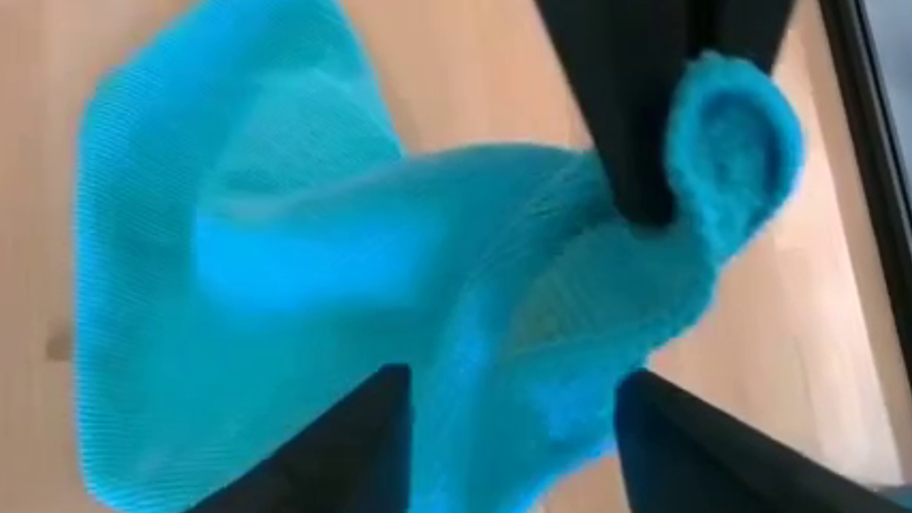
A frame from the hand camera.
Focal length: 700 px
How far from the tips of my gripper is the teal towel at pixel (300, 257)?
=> 13.0 cm
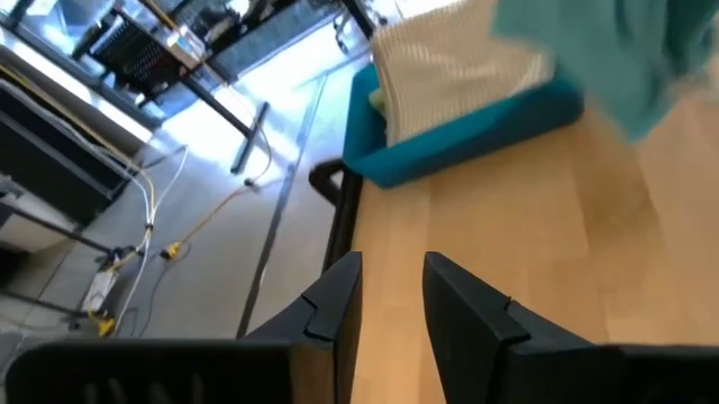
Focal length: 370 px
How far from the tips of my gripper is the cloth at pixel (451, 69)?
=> 35.8 cm
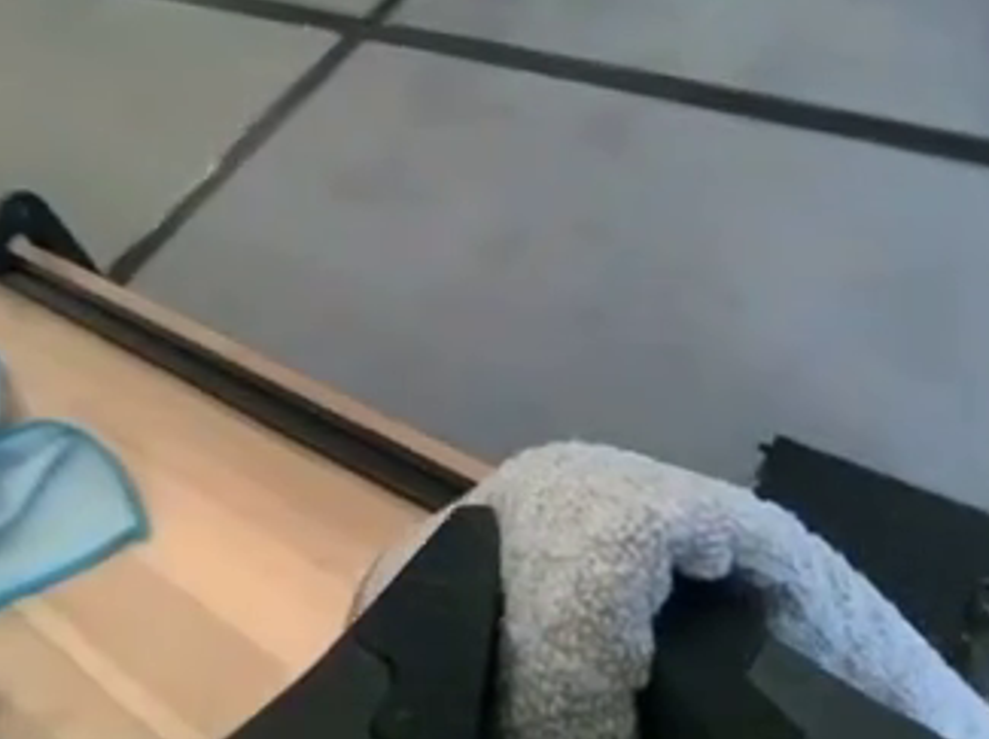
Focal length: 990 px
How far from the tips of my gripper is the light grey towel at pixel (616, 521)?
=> 2.5 cm
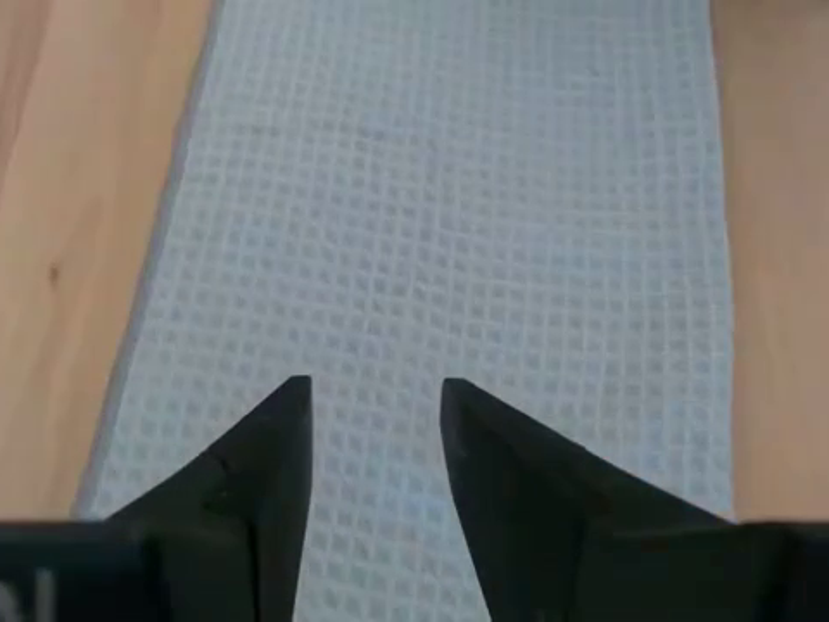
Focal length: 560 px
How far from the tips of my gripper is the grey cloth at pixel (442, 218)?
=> 11.3 cm
